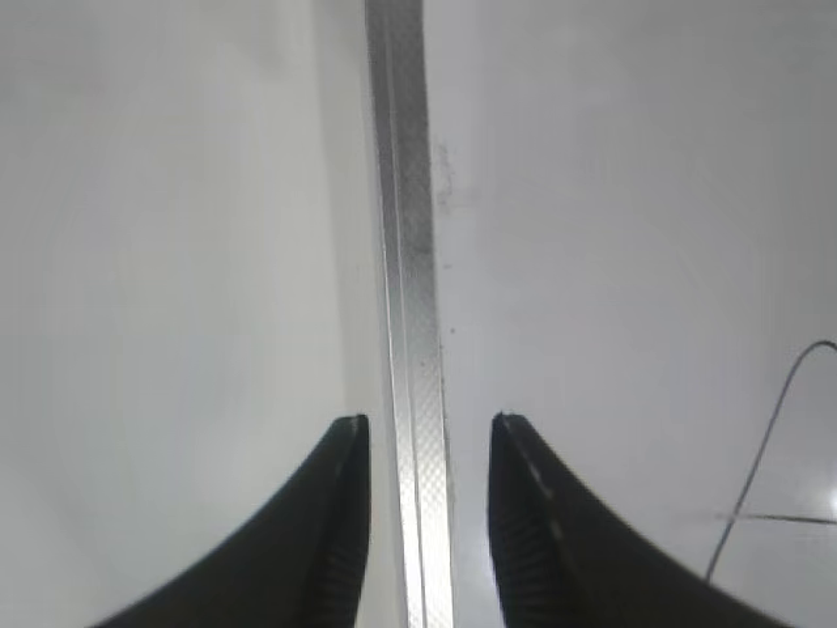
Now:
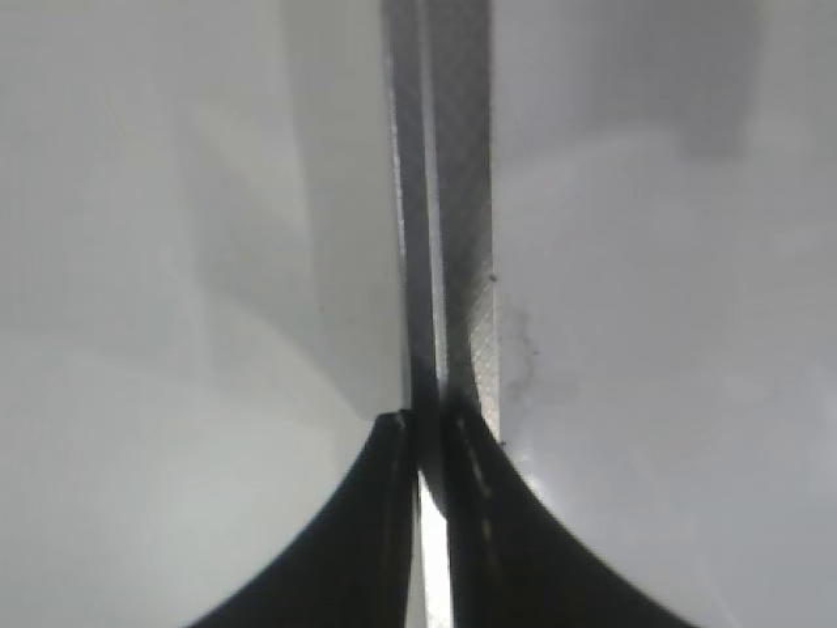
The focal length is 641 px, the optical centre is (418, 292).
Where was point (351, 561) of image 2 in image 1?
on the gripper
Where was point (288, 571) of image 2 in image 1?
on the gripper
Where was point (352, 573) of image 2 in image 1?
on the gripper
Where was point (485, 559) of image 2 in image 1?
on the gripper
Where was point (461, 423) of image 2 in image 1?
on the gripper
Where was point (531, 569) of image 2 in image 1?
on the gripper
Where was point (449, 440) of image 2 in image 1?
on the gripper
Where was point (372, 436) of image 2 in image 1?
on the gripper
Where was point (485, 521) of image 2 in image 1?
on the gripper
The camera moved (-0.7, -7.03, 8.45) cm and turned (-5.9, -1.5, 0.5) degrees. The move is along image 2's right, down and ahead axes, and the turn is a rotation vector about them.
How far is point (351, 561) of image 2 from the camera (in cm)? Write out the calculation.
In image 1: it moves with the camera, so can't triangulate
Depth by eye: about 7.3 cm
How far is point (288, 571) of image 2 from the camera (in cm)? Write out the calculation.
In image 1: it moves with the camera, so can't triangulate
Depth by eye: about 7.1 cm
